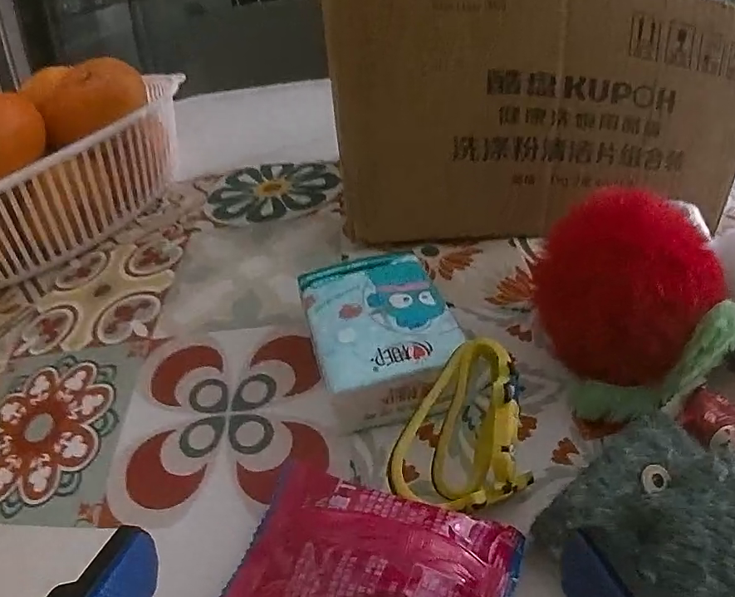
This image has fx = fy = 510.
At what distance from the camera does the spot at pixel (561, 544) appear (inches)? 4.8 inches
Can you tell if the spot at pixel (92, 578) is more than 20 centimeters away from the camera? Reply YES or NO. NO
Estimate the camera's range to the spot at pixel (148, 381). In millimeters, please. 206 millimeters
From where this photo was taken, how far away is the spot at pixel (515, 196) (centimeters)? 25.3 centimeters
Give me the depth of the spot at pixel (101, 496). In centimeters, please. 16.0 centimeters
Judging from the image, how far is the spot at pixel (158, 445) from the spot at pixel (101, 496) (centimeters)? 3.0 centimeters
